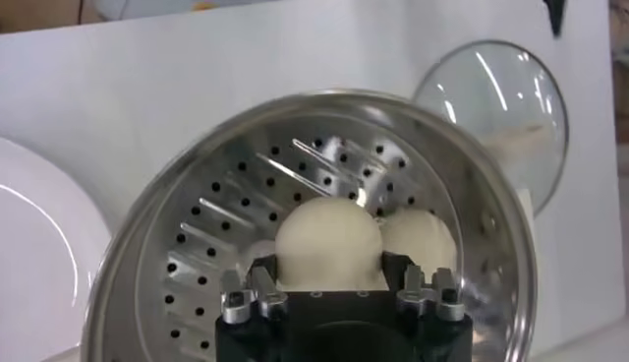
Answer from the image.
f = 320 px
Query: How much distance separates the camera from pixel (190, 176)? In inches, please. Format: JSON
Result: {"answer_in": 9.2}
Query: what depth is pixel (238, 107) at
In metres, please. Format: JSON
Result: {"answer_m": 0.382}
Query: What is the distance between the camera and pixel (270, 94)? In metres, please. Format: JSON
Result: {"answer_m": 0.391}
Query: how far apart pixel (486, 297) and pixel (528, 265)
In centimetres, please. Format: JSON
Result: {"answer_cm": 5.4}
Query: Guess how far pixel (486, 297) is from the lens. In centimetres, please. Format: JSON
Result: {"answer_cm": 27.8}
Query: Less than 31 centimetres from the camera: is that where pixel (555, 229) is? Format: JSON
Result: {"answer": false}
